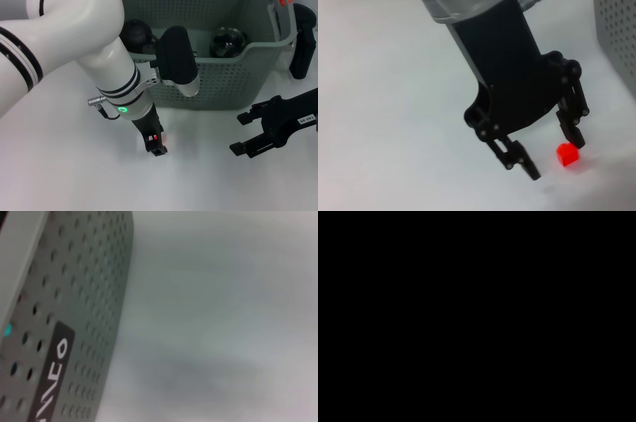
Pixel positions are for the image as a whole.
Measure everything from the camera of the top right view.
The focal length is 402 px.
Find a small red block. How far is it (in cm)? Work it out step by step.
Position in the image: (568, 154)
Opposite edges: (562, 143), (572, 163)
Size in the image = √((572 - 562)² + (163 - 143)²) = 22 px
Real size ≈ 1.9 cm
Distance = focal length × real size / size in the image = 402 × 1.9 / 22 = 34.7 cm
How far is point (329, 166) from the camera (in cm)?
41.5
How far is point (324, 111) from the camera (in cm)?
47.0
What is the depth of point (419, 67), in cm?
47.5
